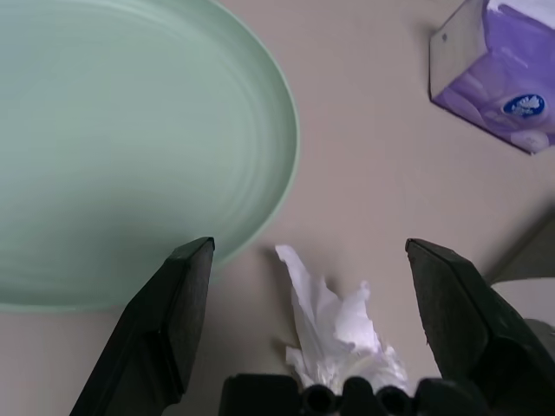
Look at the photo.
Does the crumpled white tissue near <340, 335> lie beyond 30cm of the camera?
A. Yes B. No
B
So how far away from us is the spot at pixel <407, 354> in this picture?
A. 19.0cm B. 12.9cm
A
Let me know the depth of the spot at pixel <37, 154>.
A. 15.0cm B. 102.2cm C. 53.9cm D. 28.4cm
A
What's the camera's distance to the spot at pixel <507, 147>?
A. 59.0cm B. 31.0cm
B
Is the spot at pixel <320, 44> farther from the camera than the spot at pixel <418, 329>, or is it the other way around?
A. the spot at pixel <320, 44> B. the spot at pixel <418, 329>
A
Checking: how far is the spot at pixel <230, 293> from my camera right now?
A. 33.1cm B. 16.8cm C. 8.5cm
B
Estimate how far from the lens the spot at pixel <174, 121> is.
A. 32.4cm B. 10.5cm C. 18.5cm
C
How much is the distance from the spot at pixel <37, 154> to the crumpled white tissue near <340, 335>?
A. 22.6cm B. 15.7cm C. 10.9cm D. 32.6cm
B
